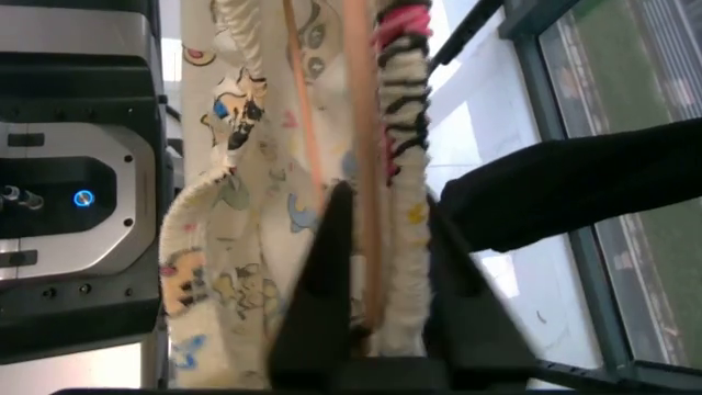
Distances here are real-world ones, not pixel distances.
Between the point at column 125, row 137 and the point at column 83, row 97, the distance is 58 mm.
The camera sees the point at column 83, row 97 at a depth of 353 mm.
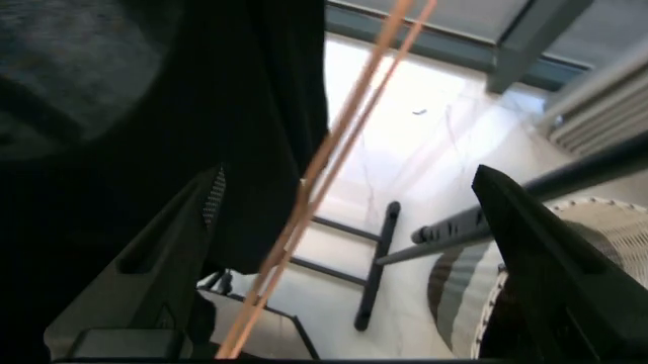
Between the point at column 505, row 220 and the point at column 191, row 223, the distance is 175 mm.
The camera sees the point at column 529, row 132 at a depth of 1273 mm.
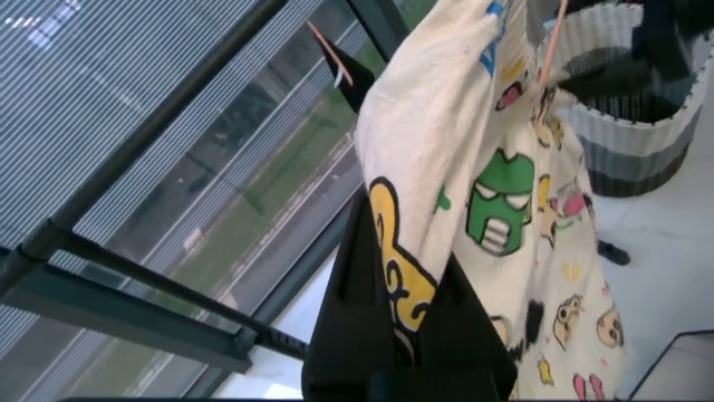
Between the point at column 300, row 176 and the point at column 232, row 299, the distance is 598 mm.
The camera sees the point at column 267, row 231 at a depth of 1518 mm.
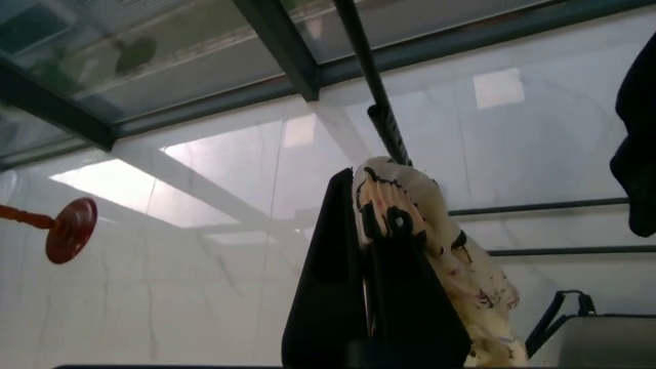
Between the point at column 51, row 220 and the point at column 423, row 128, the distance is 1877 mm.
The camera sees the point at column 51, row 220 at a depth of 1719 mm.
